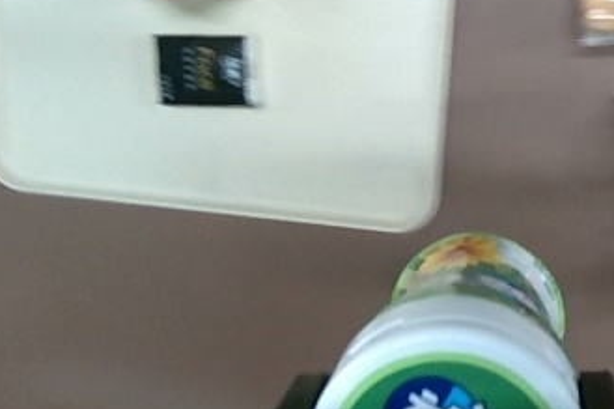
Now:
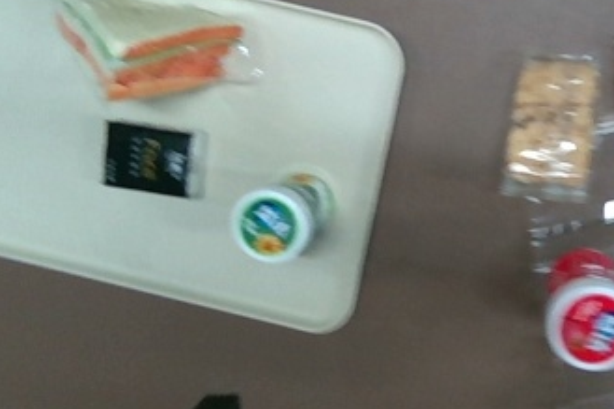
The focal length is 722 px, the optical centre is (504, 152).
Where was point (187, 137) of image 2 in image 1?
[240, 40]
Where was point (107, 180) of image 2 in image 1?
[164, 98]
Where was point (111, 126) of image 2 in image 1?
[159, 40]
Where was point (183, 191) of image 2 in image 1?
[244, 99]
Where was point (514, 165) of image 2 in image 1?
[592, 13]
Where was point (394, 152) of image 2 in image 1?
[459, 27]
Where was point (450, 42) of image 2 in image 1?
out of view
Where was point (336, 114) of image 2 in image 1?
out of view
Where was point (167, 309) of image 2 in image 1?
[244, 229]
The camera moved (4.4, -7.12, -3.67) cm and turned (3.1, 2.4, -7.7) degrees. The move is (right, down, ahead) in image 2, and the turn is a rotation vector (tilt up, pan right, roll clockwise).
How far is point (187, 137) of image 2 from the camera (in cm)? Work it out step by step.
Same point in image 1: (240, 40)
Lens distortion: small
With the camera's turn undone = (240, 40) rotated by (-3.1, -2.4, 7.7) degrees = (223, 42)
Disparity in y = 42 - 137 = -95 px
Pixels from centre = 42 - 152 = -110 px
Depth = (focal length × move down - pixels from centre × move ahead) / disparity = (722 × (-7.12) - (-110) × (-3.67)) / (-95) = (-5140.64 - 403.7) / (-95) = -5544.34 / (-95) = 58.4 cm
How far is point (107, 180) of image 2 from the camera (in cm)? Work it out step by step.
Same point in image 1: (164, 98)
Lens distortion: small
With the camera's turn undone = (164, 98) rotated by (-3.1, -2.4, 7.7) degrees = (136, 89)
Disparity in y = 89 - 180 = -91 px
Pixels from centre = 89 - 152 = -63 px
Depth = (focal length × move down - pixels from centre × move ahead) / disparity = (722 × (-7.12) - (-63) × (-3.67)) / (-91) = (-5140.64 - 231.21) / (-91) = -5371.85 / (-91) = 59.0 cm
